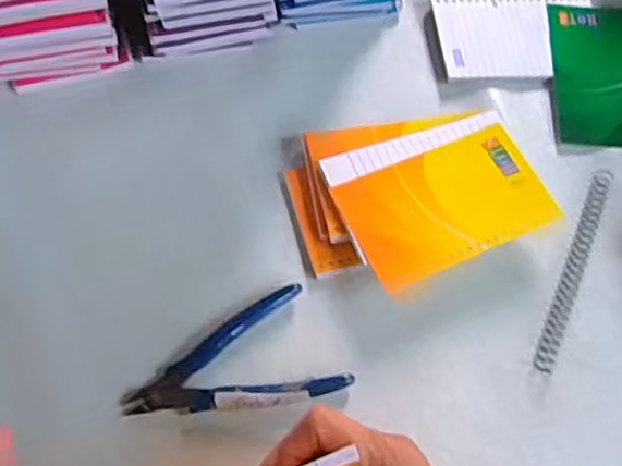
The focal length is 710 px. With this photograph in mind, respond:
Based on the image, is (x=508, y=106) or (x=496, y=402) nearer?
(x=496, y=402)

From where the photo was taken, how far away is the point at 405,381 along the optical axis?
420 mm

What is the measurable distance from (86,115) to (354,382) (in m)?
0.261

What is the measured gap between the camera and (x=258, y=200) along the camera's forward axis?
477 millimetres

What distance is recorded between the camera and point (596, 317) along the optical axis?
43.4 centimetres

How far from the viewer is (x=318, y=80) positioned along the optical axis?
51.8 centimetres

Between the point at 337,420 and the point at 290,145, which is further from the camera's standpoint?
the point at 290,145

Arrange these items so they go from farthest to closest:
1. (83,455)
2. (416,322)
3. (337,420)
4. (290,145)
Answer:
(290,145) → (416,322) → (83,455) → (337,420)

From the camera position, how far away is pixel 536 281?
0.452 m

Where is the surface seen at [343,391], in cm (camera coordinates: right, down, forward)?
(1.9, 9.3, 41.4)

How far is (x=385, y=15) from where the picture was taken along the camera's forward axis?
0.544 m

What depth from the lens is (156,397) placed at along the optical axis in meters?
0.402

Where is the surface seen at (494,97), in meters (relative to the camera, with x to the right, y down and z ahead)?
(0.136, -0.101, 0.521)

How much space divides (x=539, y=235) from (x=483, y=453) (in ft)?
0.491

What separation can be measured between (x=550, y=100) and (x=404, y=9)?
5.37 inches

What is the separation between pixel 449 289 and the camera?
1.472ft

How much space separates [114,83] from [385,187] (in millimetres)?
209

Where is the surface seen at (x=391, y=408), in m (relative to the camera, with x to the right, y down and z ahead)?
(0.047, 0.103, 0.411)

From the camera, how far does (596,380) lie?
1.374 ft

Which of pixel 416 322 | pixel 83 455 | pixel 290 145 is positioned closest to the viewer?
pixel 83 455

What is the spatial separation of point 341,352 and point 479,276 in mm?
105

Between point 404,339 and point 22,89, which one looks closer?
point 404,339

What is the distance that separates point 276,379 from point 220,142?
17.7cm
